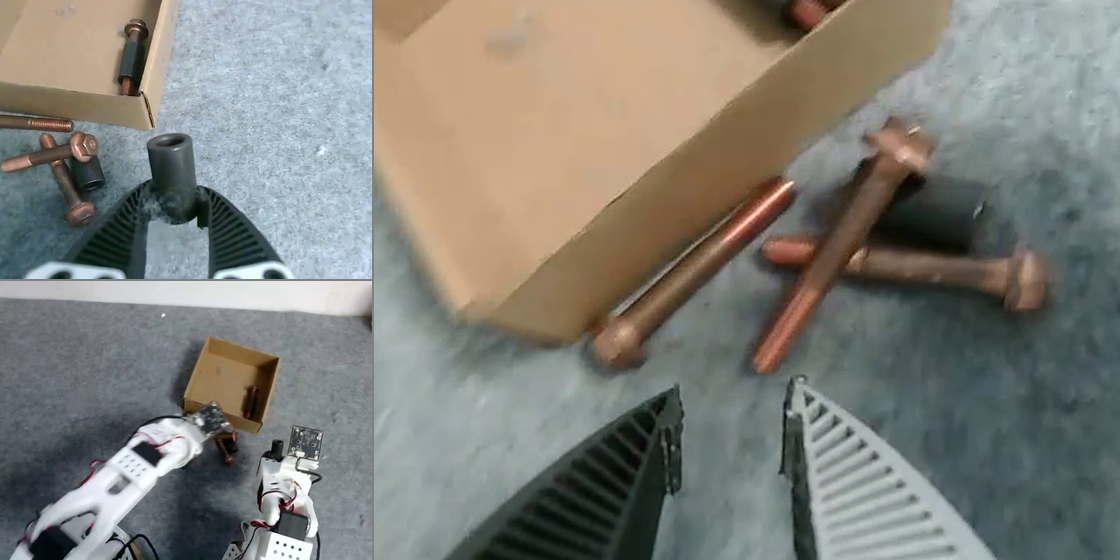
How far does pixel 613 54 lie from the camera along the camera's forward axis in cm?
22.9

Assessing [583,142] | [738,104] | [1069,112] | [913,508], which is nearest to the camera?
[913,508]

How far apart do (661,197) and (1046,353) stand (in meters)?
0.11

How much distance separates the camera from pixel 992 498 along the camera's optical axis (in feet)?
0.53

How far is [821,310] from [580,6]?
0.15m

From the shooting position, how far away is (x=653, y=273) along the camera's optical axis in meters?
0.20

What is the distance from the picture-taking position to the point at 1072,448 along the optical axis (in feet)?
0.53

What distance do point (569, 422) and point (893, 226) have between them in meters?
0.11

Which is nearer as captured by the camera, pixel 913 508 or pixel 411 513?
pixel 913 508

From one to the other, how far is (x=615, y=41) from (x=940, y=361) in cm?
15.5

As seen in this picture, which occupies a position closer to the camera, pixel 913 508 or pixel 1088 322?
pixel 913 508

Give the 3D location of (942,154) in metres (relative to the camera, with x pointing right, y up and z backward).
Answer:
(0.056, 0.036, -0.190)

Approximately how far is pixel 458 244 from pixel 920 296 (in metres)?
0.13

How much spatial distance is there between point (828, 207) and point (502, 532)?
13.5 centimetres

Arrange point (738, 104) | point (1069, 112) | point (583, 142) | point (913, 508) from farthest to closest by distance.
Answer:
point (583, 142) → point (1069, 112) → point (738, 104) → point (913, 508)

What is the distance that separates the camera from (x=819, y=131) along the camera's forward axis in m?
0.20

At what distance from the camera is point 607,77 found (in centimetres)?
22.7

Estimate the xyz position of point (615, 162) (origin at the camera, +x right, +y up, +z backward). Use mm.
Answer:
(-44, 40, -216)

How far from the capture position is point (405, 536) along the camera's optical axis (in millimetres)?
201

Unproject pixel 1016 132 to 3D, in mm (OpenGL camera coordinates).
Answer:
(75, 41, -186)

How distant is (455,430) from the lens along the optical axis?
207mm

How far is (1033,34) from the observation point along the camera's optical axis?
0.632 feet
